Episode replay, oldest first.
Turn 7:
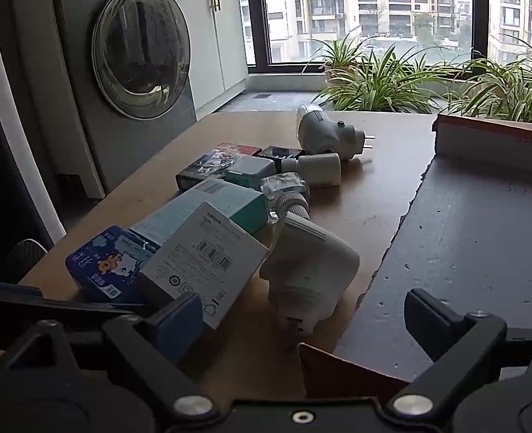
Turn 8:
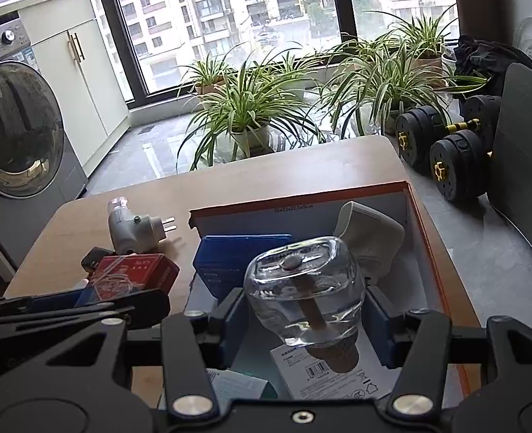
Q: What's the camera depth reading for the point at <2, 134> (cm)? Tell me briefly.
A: Somewhere near 100.3cm.
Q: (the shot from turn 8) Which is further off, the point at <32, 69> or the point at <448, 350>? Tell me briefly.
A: Probably the point at <32, 69>.
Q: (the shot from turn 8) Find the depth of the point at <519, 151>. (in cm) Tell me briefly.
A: About 68.2cm from the camera.
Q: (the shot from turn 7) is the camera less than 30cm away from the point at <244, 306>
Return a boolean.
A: True
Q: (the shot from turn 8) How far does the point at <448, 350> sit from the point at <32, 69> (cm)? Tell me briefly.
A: roughly 147.5cm
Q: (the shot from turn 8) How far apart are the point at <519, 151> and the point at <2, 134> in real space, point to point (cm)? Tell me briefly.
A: roughly 147.2cm
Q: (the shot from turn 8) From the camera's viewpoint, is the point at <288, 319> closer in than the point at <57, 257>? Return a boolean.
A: True
